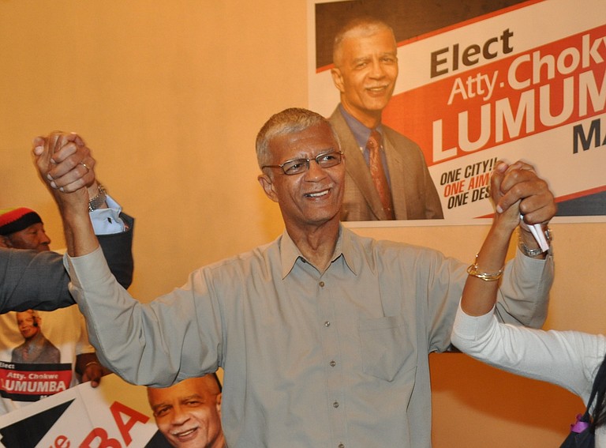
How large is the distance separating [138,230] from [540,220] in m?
2.80

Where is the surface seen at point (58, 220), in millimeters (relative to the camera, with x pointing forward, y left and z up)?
(3859, 1430, 18)

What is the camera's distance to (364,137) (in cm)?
339

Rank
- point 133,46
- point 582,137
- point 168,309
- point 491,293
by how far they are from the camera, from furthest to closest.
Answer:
point 133,46 > point 582,137 > point 168,309 > point 491,293

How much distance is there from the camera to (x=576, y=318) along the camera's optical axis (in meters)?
3.14

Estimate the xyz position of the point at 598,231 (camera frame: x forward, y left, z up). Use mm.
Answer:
(3092, -1386, -37)

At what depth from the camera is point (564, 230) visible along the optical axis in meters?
3.14

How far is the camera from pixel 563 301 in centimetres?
315

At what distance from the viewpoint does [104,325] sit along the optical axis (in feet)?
5.04

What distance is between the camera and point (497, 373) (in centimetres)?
324

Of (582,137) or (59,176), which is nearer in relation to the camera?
(59,176)

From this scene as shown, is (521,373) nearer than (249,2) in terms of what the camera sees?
Yes

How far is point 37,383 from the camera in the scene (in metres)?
3.09

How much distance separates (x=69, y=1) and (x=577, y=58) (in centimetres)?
278

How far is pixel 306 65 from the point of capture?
11.4ft

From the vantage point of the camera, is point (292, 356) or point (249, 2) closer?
point (292, 356)

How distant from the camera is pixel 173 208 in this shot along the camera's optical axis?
3.69 meters

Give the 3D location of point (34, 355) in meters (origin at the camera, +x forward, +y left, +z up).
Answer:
(3.11, 1.27, -0.62)

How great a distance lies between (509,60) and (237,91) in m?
1.42

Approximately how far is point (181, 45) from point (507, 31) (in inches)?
67.8

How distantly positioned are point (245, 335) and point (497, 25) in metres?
2.19

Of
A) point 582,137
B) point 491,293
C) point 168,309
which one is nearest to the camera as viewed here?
point 491,293

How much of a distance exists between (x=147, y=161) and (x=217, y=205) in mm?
482
